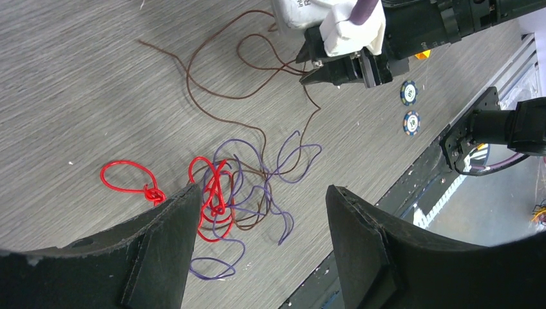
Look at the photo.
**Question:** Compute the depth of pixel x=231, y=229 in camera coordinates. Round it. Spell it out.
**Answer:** Twelve inches

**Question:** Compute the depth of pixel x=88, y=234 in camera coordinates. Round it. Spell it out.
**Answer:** Ten inches

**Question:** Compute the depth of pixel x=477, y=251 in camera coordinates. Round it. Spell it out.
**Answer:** Two inches

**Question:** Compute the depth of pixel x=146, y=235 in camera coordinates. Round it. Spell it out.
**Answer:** Three inches

